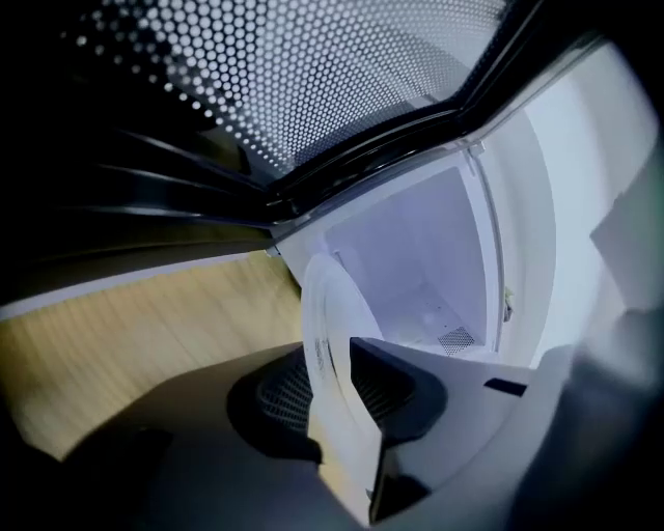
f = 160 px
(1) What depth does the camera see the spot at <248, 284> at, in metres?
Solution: 0.126 m.
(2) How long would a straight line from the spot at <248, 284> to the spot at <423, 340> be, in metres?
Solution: 0.335 m.
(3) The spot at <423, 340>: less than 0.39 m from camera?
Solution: Yes.
